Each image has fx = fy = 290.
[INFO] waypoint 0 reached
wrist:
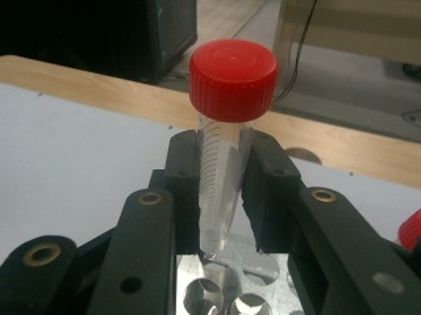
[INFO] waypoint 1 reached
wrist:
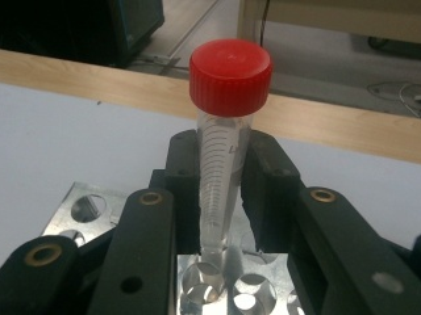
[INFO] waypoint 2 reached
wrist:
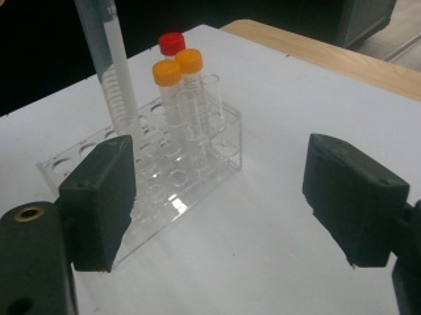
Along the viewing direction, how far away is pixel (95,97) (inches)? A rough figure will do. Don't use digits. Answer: Sixteen inches
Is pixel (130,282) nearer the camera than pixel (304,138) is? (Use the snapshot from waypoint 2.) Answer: Yes
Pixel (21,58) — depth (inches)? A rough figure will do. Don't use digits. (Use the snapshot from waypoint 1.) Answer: Seventeen inches
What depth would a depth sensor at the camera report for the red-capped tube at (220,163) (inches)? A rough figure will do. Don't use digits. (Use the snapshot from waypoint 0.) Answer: Three inches
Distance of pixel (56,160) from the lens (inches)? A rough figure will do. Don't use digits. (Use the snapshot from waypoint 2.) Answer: Nine inches
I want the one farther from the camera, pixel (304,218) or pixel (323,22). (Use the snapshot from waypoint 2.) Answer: Pixel (323,22)
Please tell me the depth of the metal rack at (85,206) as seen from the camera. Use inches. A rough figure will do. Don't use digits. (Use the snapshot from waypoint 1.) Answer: Six inches
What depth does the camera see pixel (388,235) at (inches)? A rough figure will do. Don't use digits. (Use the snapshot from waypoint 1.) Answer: Nine inches
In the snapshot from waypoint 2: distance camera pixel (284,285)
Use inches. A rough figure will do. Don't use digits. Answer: Eight inches
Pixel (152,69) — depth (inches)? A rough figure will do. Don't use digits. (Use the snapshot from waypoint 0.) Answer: Fifty-eight inches
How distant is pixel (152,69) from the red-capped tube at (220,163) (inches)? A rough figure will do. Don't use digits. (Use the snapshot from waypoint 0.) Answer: Fifty-nine inches
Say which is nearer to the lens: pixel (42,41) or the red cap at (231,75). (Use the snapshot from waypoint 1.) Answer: The red cap at (231,75)
